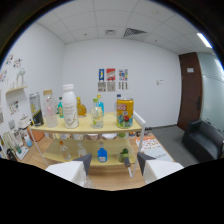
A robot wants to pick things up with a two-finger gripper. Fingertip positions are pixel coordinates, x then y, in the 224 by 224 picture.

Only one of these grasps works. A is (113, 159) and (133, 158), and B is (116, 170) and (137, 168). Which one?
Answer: A

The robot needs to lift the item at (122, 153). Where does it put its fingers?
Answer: [[117, 160], [130, 160]]

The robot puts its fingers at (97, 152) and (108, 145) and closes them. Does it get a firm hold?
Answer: Yes

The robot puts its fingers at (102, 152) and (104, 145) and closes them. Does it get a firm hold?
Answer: Yes

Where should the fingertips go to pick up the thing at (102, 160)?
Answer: [[97, 149], [106, 149]]

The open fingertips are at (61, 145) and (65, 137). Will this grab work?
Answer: No

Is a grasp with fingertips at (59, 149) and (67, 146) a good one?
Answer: Yes

